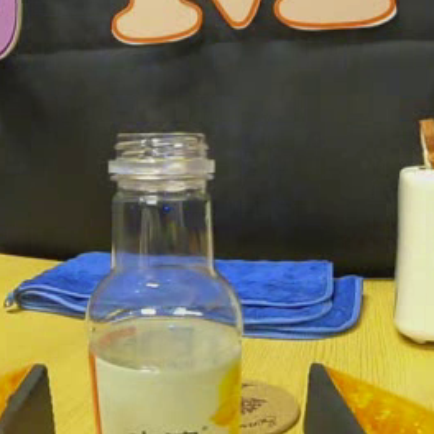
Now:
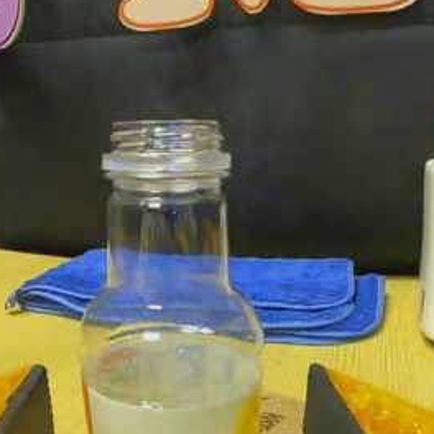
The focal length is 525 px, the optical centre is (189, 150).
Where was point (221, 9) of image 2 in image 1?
[208, 24]
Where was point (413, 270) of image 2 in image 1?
[389, 272]
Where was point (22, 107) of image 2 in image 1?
[17, 117]
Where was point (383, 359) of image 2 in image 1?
[360, 352]
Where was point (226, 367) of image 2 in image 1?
[212, 344]
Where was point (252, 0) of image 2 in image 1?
[238, 16]
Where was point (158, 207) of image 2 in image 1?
[154, 204]
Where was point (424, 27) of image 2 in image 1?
[402, 41]
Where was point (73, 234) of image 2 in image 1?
[67, 239]
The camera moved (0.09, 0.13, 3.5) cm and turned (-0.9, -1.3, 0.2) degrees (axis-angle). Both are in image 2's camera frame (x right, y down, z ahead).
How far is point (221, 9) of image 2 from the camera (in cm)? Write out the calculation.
Same point in image 1: (208, 24)
Lens distortion: too large to triangulate
Depth by eye ≈ 63.3 cm
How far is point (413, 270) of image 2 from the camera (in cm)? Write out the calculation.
Same point in image 1: (389, 272)
Lens distortion: too large to triangulate
Depth by eye ≈ 57.5 cm
